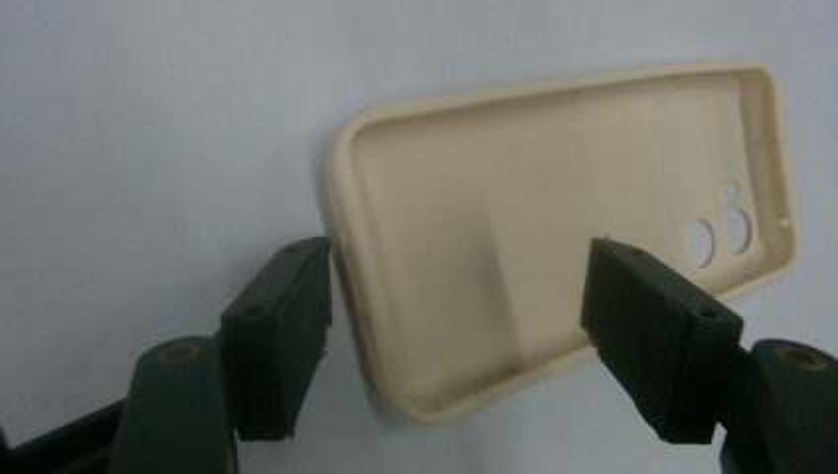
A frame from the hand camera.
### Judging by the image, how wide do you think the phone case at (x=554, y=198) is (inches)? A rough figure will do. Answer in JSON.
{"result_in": 4}

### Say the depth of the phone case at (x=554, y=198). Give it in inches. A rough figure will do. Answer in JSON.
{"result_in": 6}

